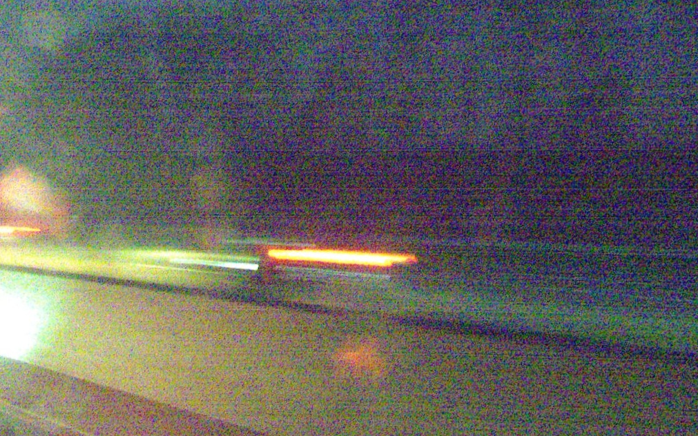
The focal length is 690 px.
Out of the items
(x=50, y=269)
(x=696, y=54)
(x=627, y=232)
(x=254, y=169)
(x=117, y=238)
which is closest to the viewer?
(x=50, y=269)

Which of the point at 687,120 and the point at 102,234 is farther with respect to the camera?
the point at 102,234

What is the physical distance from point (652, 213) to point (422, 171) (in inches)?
508

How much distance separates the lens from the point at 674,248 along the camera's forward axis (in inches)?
1068

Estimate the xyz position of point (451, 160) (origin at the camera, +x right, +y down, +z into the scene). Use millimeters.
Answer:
(5561, -3154, 39371)

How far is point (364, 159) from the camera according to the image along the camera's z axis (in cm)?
4278

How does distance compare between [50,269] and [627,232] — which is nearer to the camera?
[50,269]

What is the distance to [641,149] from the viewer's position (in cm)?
3646

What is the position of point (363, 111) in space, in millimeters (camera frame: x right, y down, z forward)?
(855, -6957, 46349)

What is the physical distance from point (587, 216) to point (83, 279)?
76.4 ft

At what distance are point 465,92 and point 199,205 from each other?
18.8 metres

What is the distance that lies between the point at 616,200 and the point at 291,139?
74.7 ft

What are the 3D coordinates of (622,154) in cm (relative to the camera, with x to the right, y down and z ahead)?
(1298, -302, 3536)

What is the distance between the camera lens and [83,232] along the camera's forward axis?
4967cm

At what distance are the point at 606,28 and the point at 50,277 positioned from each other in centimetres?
3296

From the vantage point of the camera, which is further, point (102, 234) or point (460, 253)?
point (102, 234)

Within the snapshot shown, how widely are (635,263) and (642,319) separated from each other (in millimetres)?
16652

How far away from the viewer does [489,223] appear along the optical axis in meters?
34.6

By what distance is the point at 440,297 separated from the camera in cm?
1292

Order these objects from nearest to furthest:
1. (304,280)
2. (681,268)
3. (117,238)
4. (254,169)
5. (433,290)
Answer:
1. (433,290)
2. (304,280)
3. (681,268)
4. (117,238)
5. (254,169)

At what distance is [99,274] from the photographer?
18396mm

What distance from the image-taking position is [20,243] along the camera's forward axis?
26918 millimetres

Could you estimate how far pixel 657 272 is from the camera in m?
27.4
